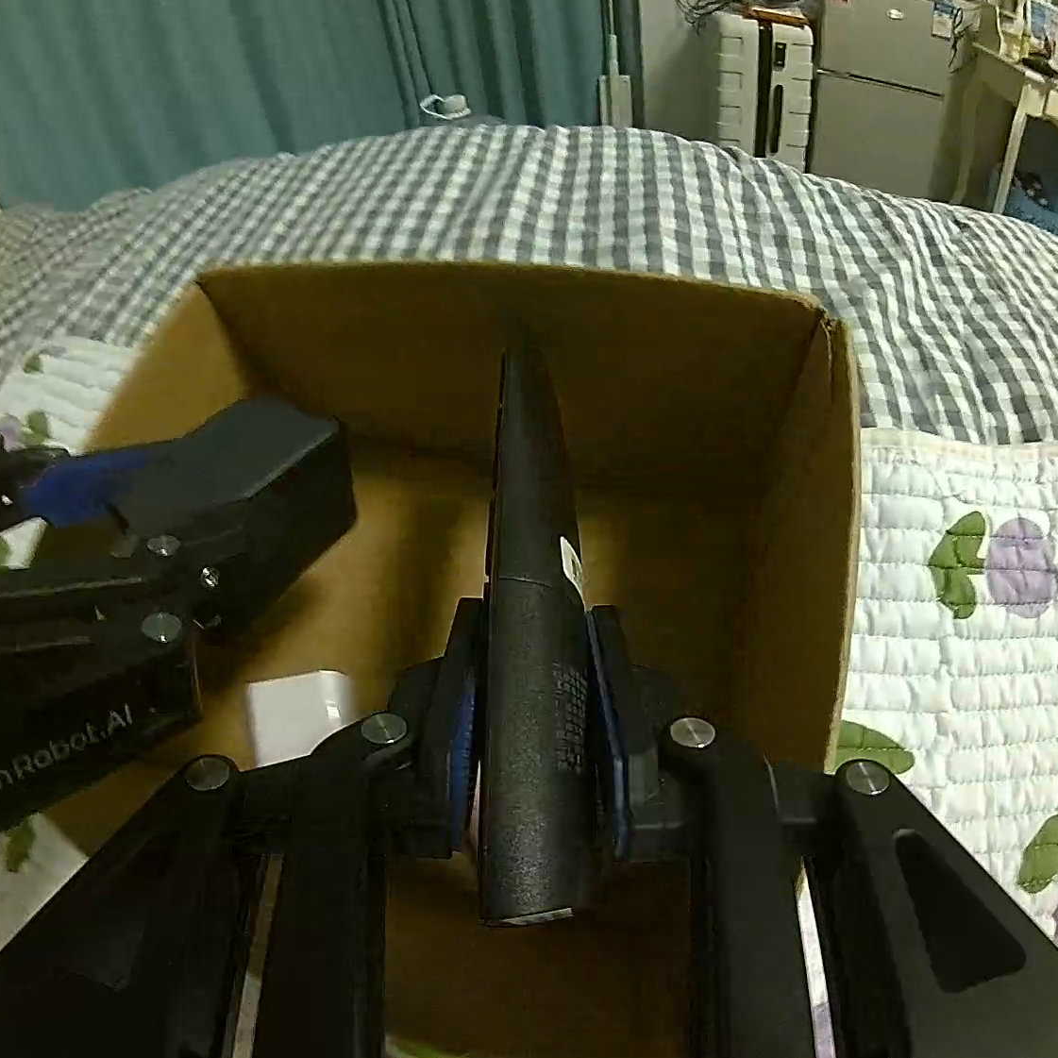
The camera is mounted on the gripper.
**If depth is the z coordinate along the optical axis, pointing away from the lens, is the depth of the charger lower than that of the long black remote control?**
no

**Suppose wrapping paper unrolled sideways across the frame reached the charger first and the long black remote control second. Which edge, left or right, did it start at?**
left

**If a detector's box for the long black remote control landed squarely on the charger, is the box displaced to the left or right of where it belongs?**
left

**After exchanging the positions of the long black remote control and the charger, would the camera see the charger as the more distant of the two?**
no

